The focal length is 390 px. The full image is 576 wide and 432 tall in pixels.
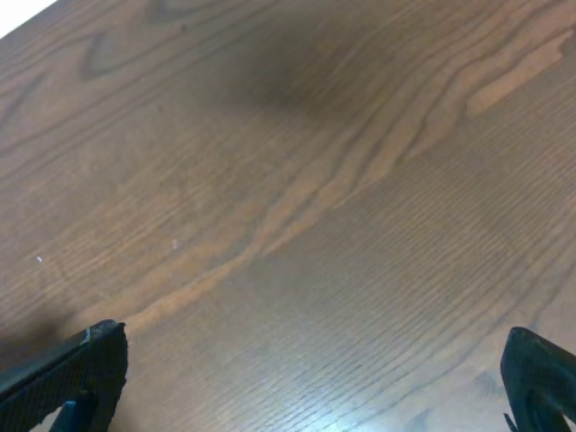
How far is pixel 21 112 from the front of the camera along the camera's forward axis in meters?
0.413

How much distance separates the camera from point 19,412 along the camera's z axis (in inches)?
2.67

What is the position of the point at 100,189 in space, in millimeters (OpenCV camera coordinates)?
(-182, -26, 387)

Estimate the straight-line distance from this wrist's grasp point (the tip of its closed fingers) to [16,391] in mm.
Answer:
58

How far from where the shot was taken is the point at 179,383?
34.8 centimetres

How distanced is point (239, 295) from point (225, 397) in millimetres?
88

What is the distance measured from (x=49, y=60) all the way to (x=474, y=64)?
1.396ft

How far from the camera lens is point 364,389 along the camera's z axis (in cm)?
32.2

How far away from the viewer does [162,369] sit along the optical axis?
353 mm

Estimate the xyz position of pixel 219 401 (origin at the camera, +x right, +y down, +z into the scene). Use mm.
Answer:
(-59, 161, 341)

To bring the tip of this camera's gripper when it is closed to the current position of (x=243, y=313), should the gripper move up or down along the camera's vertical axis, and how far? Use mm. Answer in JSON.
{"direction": "down", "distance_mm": 52}

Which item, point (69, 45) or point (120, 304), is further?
point (69, 45)

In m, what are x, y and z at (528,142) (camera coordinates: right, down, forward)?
(0.211, -0.065, 0.328)

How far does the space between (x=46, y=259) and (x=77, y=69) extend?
0.642 ft

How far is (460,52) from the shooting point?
1.144 feet

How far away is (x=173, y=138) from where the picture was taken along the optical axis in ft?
1.253

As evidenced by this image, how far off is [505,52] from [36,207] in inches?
18.54

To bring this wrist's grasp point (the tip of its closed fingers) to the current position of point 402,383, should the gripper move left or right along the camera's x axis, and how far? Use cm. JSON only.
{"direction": "right", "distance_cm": 9.0}

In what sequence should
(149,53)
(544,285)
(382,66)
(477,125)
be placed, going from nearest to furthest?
(544,285) → (477,125) → (382,66) → (149,53)

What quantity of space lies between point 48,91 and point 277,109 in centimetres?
24.2

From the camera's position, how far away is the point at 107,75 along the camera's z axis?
1.323 feet

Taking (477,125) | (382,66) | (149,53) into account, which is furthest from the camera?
(149,53)

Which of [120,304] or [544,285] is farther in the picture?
[120,304]

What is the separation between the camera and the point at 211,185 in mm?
369

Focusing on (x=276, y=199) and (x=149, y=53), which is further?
(x=149, y=53)

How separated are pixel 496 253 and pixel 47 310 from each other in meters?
0.411

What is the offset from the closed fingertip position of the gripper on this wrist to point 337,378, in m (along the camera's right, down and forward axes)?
(0.037, 0.103, 0.232)
